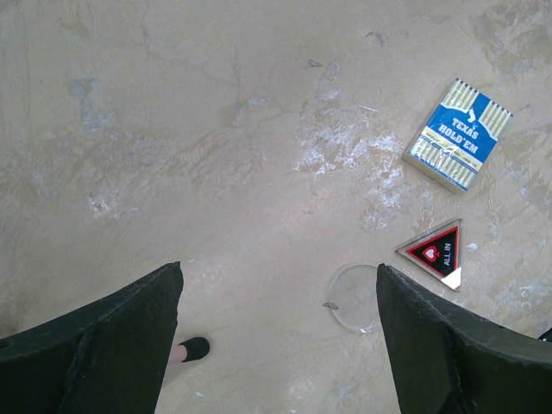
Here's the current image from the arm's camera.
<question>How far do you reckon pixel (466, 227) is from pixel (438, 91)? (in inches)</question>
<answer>Approximately 5.4 in.</answer>
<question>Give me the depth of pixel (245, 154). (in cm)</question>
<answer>It's 36.5 cm away.</answer>
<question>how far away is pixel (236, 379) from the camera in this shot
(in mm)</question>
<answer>I'd say 346 mm.</answer>
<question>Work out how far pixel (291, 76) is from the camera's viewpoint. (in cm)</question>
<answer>Roughly 37.0 cm.</answer>
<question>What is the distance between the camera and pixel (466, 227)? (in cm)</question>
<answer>The depth is 35.1 cm.</answer>
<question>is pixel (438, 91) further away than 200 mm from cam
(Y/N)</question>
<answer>Y</answer>
